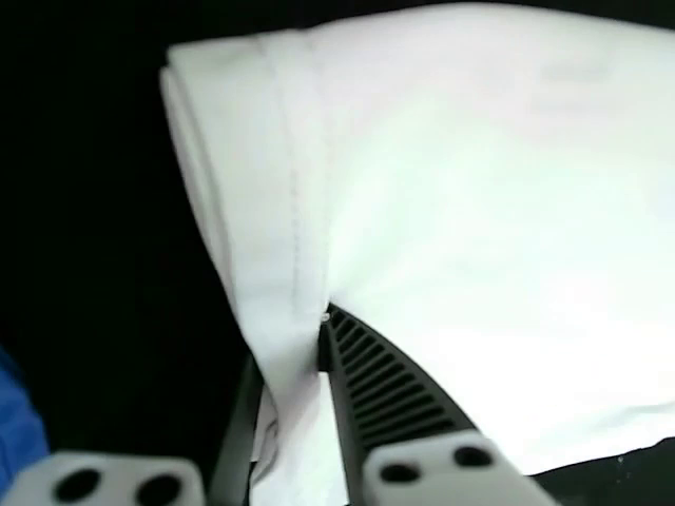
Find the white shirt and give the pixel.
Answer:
(475, 211)

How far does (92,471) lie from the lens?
89 mm
